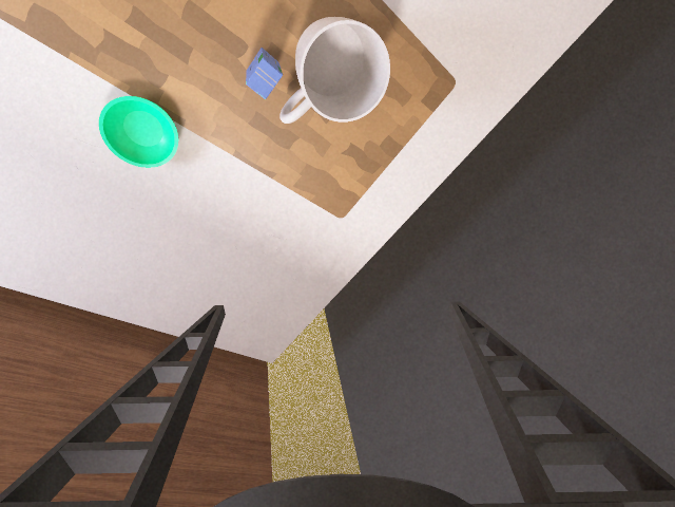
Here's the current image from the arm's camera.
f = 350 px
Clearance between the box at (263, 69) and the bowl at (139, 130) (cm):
10.2
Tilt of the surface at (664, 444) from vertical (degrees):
0
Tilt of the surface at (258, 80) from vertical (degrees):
90
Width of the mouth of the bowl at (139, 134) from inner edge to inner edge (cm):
7.4
